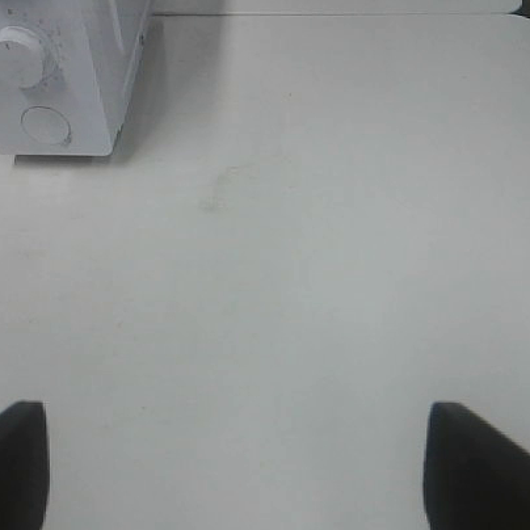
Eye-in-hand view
Looking down the gripper's axis, the fingertips are behind the round button seen at <45, 125> by 41.2 centimetres.
Looking down the gripper's axis, the fingertips are behind the microwave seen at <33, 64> by 36.7 centimetres.
The arm's lateral step to align the jaws with the microwave is 13.0 centimetres left.
Lining the jaws up with the round button seen at <45, 125> requires a translation of 13.9 centimetres left and 0.1 centimetres up.
In the wrist view, the vertical jog that puts the tool tip in line with the microwave is 4.7 centimetres up.
